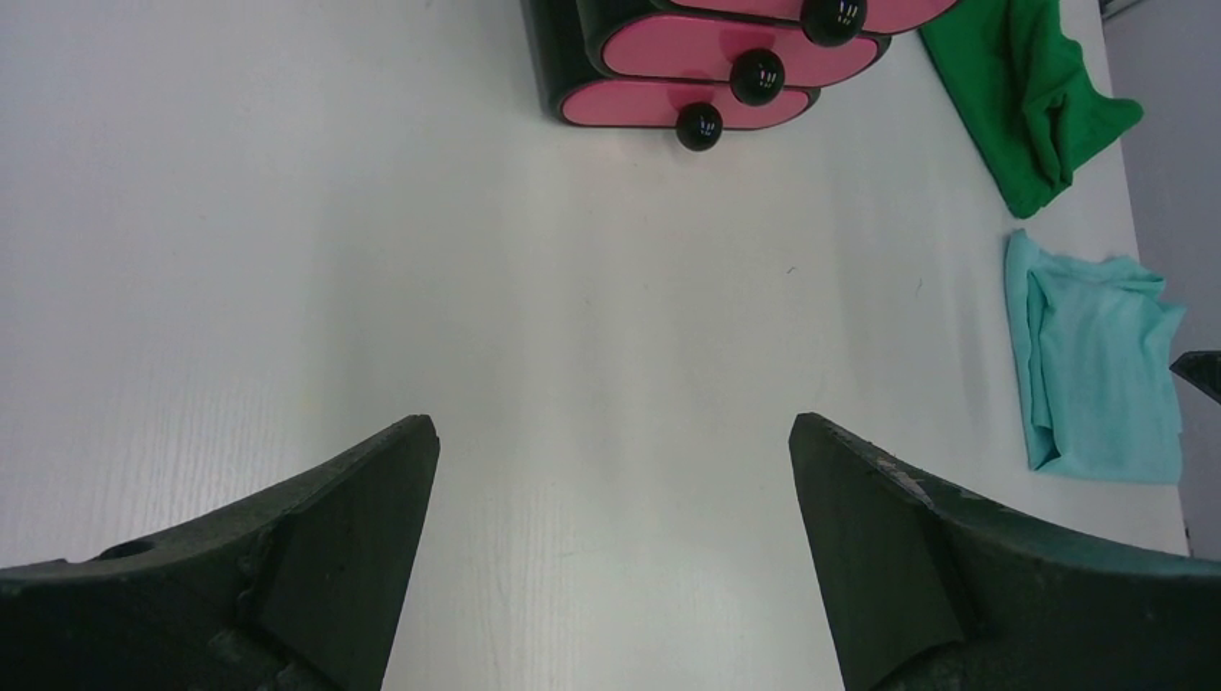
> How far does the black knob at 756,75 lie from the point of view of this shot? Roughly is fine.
About 33 centimeters
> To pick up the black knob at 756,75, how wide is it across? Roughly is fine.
About 3 centimeters
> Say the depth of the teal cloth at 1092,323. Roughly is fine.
About 59 centimeters
